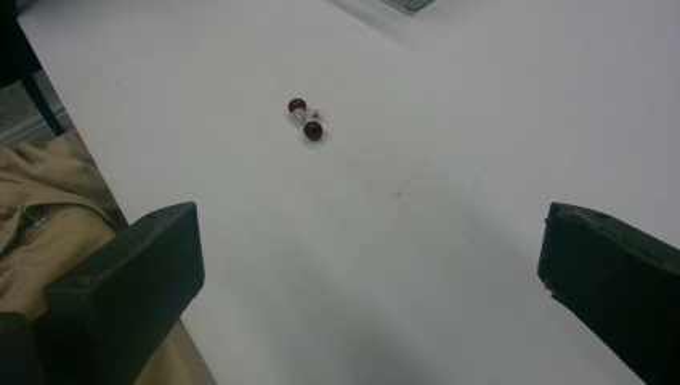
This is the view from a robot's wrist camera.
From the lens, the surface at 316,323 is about 155 mm away.
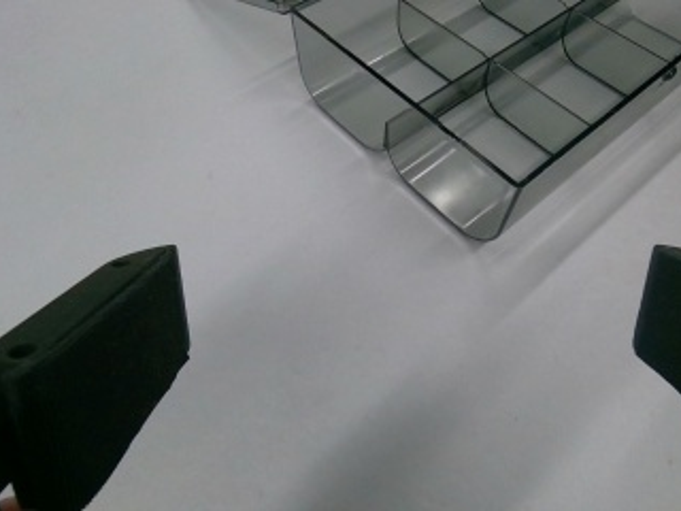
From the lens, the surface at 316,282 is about 177 mm away.
